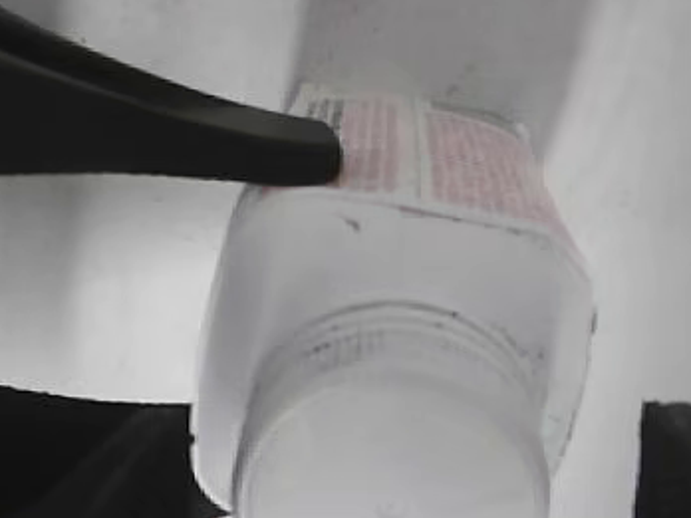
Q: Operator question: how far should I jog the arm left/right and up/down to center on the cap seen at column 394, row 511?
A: left: 0.3 cm, then down: 0.1 cm
